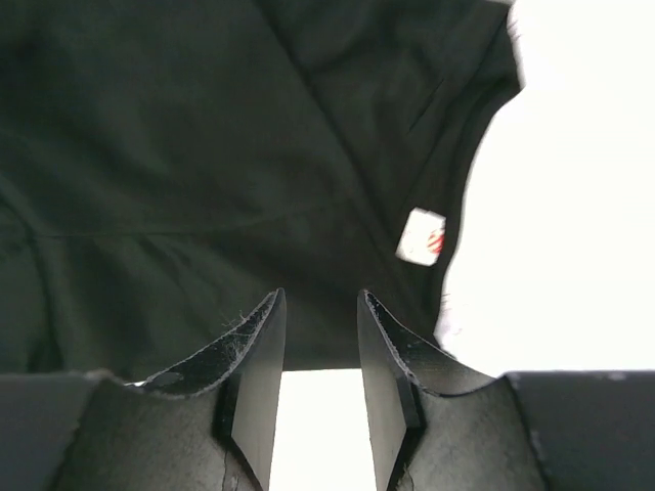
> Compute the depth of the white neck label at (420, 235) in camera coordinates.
About 25.2 centimeters.
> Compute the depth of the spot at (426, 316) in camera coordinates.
About 26.4 centimeters.
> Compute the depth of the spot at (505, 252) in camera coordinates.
About 26.4 centimeters.
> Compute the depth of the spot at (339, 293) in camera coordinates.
About 25.0 centimeters.
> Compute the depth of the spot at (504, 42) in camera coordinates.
About 23.4 centimeters.
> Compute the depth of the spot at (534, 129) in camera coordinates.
About 24.9 centimeters.
